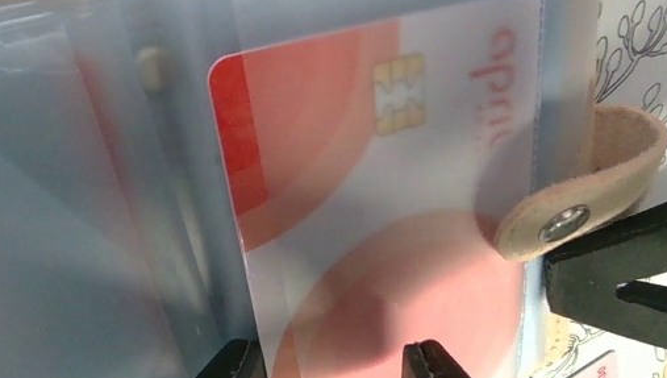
sensor-to-spot at [237, 63] distance (cm): 8
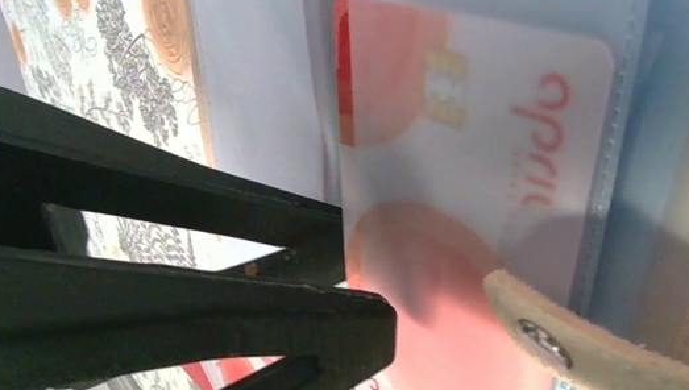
sensor-to-spot at [32, 77] distance (cm): 47
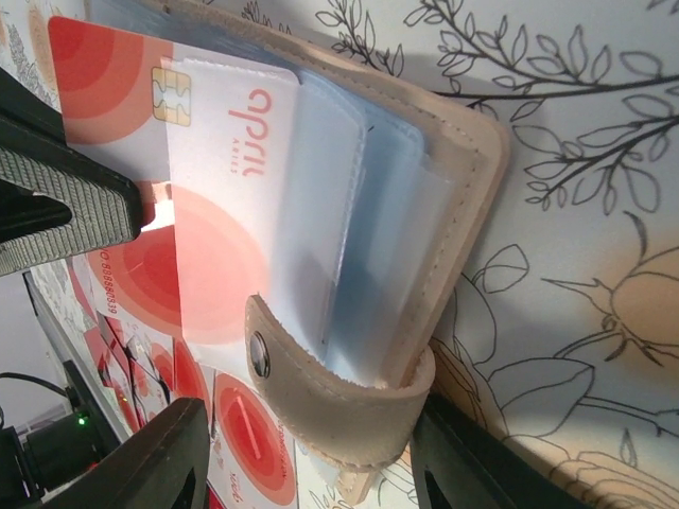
sensor-to-spot at [395, 62] distance (cm): 8
